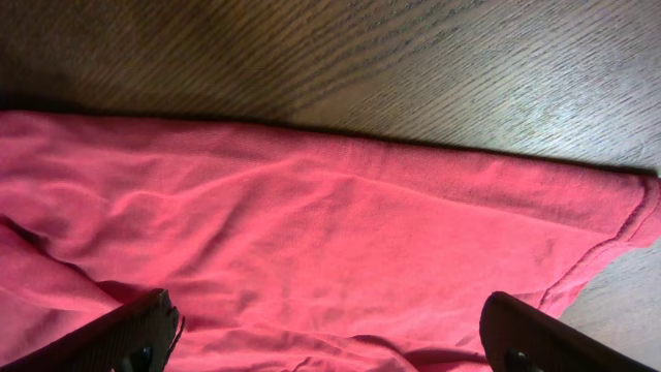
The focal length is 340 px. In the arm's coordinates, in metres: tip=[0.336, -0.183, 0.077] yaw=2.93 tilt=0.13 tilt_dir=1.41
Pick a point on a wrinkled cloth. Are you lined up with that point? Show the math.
Wrinkled cloth: pixel (332, 246)
Spot straight below the gripper: (327, 165)
Offset right in the image ≈ 0.004 m
Offset up in the image ≈ -0.054 m
Image right, in the arm's axes = (cos(yaw), sin(yaw)) = (cos(2.93), sin(2.93)) = (-0.978, 0.210)
Image up, in the arm's axes = (-sin(yaw), cos(yaw)) = (-0.210, -0.978)
Move = offset right × image right + offset up × image up = 0.004 × (-0.978, 0.210) + (-0.054) × (-0.210, -0.978) = (0.007, 0.054) m
Target = tip + move = (0.336, -0.183) + (0.007, 0.054) = (0.343, -0.129) m
Distance to move = √(0.007² + 0.054²) = 0.054 m
Lined up (within 0.02 m)? 0.054 ≥ 0.02, so no
